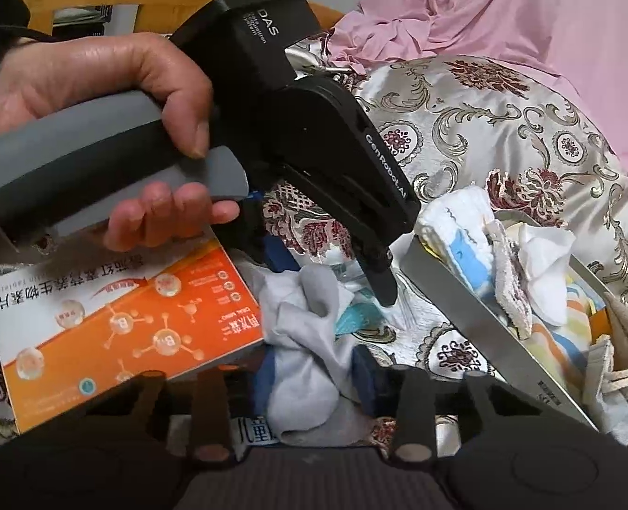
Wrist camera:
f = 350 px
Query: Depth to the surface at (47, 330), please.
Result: Somewhere near 11.0 cm.
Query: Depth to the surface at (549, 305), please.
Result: Somewhere near 23.8 cm.
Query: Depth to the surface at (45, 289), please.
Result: Somewhere near 12.0 cm.
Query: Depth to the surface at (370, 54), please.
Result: Somewhere near 66.0 cm.
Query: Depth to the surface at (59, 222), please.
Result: Somewhere near 8.9 cm.
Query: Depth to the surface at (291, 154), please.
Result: Somewhere near 15.3 cm.
